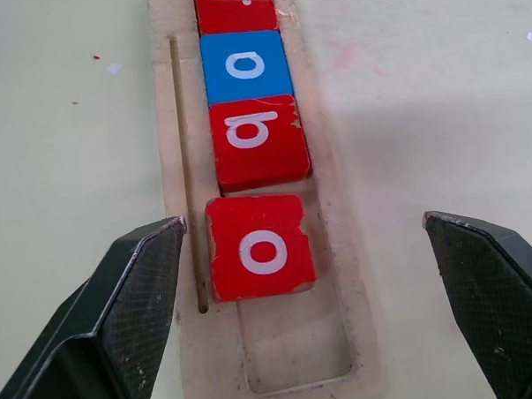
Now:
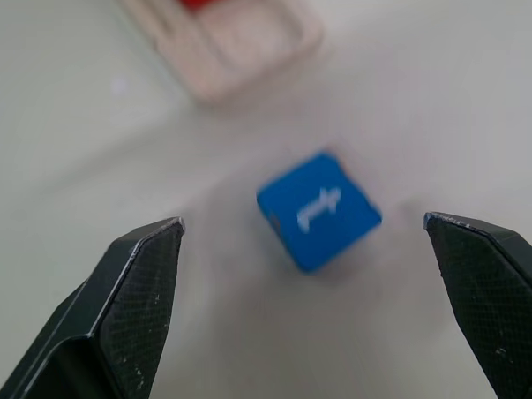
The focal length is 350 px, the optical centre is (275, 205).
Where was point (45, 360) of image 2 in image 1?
on the gripper
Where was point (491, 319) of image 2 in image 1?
on the gripper
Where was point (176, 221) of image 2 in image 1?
on the gripper
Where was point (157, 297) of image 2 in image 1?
on the gripper
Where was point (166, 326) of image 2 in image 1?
on the gripper
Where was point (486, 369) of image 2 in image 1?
on the gripper
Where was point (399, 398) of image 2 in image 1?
out of view
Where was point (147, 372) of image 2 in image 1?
on the gripper
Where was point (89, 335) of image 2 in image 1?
on the gripper
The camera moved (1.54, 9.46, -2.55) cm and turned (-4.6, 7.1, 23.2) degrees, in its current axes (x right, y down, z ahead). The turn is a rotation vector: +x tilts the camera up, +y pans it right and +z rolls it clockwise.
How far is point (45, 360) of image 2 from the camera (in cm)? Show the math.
Same point in image 1: it moves with the camera, so can't triangulate
Depth by eye ≈ 5.2 cm
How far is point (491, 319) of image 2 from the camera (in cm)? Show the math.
Same point in image 1: it moves with the camera, so can't triangulate
Depth by eye ≈ 7.2 cm
